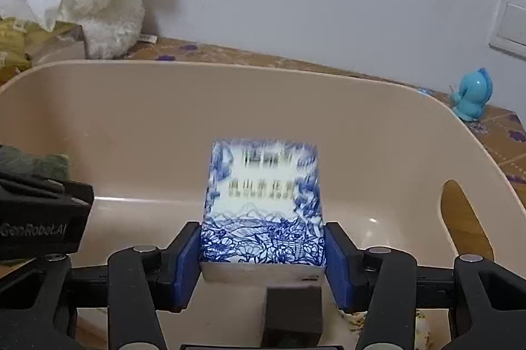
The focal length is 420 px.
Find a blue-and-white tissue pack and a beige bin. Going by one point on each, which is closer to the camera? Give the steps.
Blue-and-white tissue pack: at (261, 226), depth ≈ 13.4 cm
Beige bin: at (134, 129), depth ≈ 29.5 cm
Comparison: 13.4 < 29.5
Answer: blue-and-white tissue pack
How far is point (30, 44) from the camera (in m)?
0.444
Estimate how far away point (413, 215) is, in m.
0.280
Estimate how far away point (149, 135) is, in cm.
29.8
